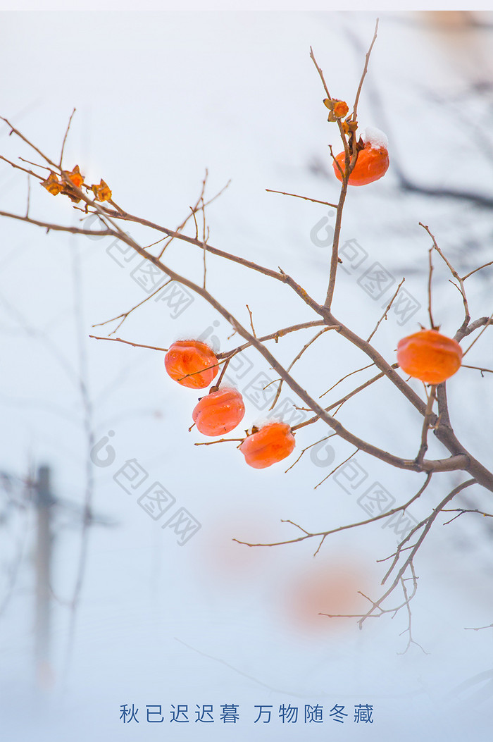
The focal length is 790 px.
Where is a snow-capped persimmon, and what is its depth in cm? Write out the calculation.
Location: (429, 356)
Edge pixels: (397, 351), (461, 361)
Span in the image = sqrt((461 - 397)^2 + (361 - 351)^2) = 65 px
Actual span: about 5.9 cm
Distance = focal length * actual span / span in the image = 790 * 5.9 / 65 = 71.7 cm
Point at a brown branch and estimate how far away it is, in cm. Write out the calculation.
Location: (342, 528)
Edge pixels: (237, 542), (427, 486)
Span in the image = sqrt((427 - 237)^2 + (542 - 486)^2) = 198 px
Actual span: about 20.7 cm
Distance = focal length * actual span / span in the image = 790 * 20.7 / 198 = 82.6 cm
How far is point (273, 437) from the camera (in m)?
0.811
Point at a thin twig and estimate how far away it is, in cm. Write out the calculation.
Location: (303, 197)
Edge pixels: (265, 188), (337, 206)
Span in the image = sqrt((337 - 265)^2 + (206 - 188)^2) = 74 px
Actual span: about 7.8 cm
Distance = focal length * actual span / span in the image = 790 * 7.8 / 74 = 83.3 cm
